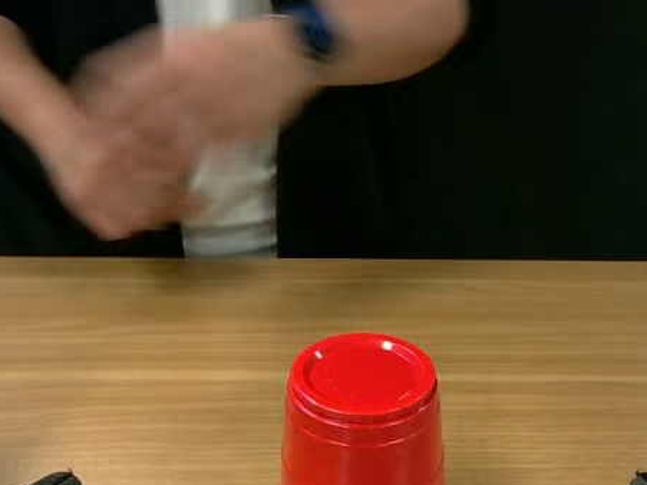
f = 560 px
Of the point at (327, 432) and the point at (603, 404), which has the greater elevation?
point at (327, 432)
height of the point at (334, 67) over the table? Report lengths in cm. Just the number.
21
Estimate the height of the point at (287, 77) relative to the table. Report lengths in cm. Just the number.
21
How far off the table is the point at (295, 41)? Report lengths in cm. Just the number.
23
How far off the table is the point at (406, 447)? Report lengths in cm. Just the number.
10
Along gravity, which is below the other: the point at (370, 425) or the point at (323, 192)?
point at (323, 192)
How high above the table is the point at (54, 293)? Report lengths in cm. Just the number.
0
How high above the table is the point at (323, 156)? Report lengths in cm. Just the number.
10
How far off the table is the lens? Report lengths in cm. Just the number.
25
